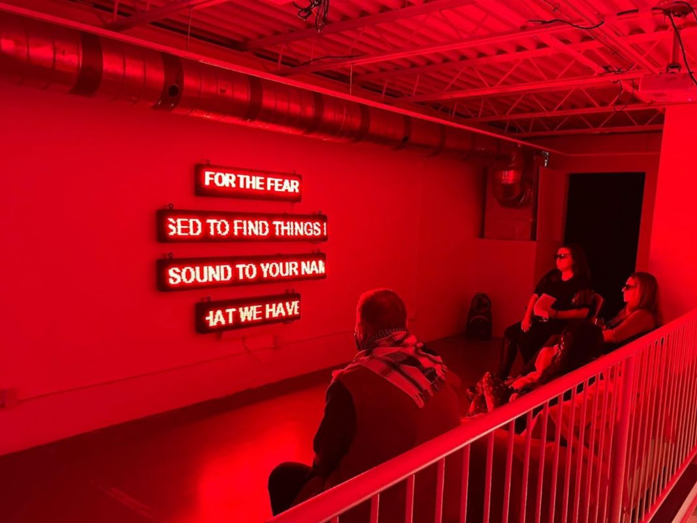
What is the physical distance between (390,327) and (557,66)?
4.30 meters

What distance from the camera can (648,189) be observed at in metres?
7.83

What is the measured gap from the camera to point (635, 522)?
112 inches

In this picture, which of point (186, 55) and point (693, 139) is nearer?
point (186, 55)

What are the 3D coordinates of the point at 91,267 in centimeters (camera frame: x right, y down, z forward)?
(-190, 5, 423)

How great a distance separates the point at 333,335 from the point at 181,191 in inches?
94.9

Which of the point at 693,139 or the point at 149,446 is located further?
the point at 693,139

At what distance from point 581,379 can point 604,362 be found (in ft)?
0.83

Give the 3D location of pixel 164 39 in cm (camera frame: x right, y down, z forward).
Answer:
(-144, -173, 447)

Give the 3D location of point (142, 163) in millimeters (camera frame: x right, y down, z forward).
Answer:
(-1617, -765, 4481)

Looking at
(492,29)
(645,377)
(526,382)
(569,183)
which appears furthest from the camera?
(569,183)

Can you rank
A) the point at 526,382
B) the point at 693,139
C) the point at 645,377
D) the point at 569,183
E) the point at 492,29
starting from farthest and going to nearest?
the point at 569,183 → the point at 693,139 → the point at 492,29 → the point at 526,382 → the point at 645,377

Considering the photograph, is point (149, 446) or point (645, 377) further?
point (149, 446)

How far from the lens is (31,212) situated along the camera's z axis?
12.7 ft

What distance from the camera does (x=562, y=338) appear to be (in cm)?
344

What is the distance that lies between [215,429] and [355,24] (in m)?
3.17

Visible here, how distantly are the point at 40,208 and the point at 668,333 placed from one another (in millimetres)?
3948

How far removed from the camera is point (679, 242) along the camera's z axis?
18.4 feet

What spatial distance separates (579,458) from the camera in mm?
2031

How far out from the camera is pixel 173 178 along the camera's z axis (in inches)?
184

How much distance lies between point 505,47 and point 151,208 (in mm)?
3218

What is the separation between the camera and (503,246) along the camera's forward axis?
26.7ft

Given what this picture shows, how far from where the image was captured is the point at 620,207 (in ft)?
27.2
